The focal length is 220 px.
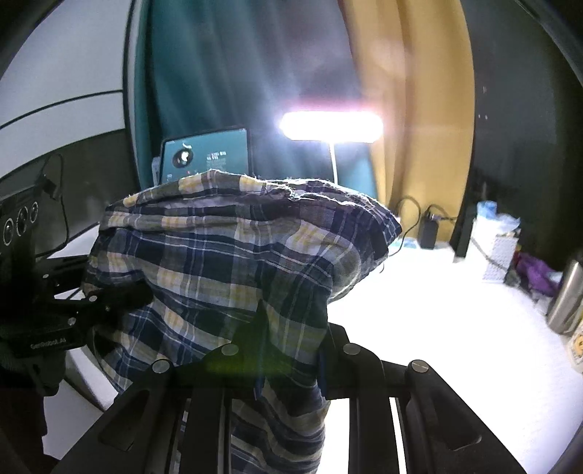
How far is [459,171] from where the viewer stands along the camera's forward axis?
13.79 inches

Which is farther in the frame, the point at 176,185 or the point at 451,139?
the point at 451,139

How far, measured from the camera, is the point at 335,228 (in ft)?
0.332

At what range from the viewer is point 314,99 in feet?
1.150

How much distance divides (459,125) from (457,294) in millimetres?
334

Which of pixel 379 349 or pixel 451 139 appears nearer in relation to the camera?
pixel 379 349

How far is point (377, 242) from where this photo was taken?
108 mm

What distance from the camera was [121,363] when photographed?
10.8cm

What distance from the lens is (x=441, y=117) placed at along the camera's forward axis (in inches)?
12.10

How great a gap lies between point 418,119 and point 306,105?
22.9 cm

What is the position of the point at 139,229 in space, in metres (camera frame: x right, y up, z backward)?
(-0.103, 0.014, -0.130)

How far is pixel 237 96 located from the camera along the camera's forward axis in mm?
436

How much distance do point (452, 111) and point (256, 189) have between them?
1.448 ft

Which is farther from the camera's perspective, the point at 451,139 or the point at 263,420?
the point at 451,139

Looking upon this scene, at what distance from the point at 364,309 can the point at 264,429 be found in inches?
11.97

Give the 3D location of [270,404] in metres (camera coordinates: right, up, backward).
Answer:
(-0.009, -0.070, -0.085)

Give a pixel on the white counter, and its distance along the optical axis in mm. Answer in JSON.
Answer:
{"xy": [437, 328], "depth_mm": 290}

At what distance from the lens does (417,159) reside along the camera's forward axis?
392 millimetres
